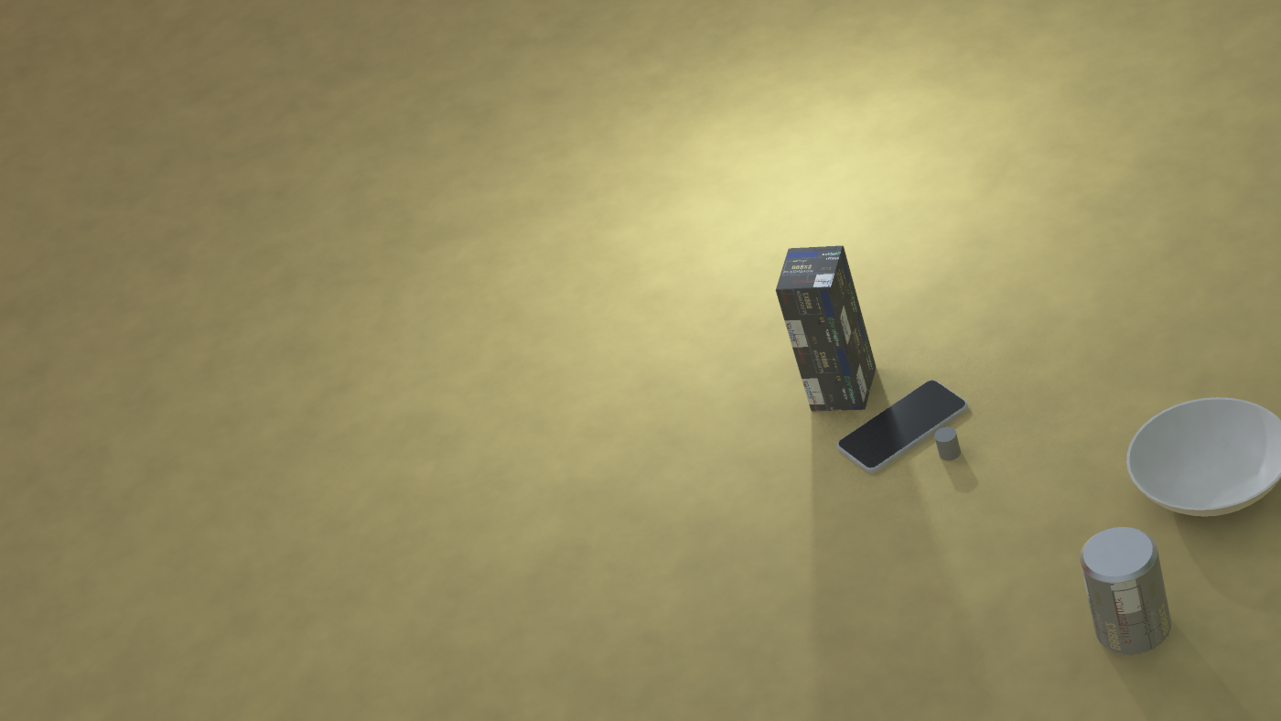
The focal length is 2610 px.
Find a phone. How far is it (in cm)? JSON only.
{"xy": [902, 426], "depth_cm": 286.1}
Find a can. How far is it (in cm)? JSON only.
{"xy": [1125, 590], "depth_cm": 247.4}
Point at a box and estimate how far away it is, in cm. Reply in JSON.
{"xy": [826, 328], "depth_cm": 284.0}
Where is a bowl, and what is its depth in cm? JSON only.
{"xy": [1207, 456], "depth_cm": 271.0}
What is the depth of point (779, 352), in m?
3.025
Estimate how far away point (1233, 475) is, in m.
2.679
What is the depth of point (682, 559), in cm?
280.4
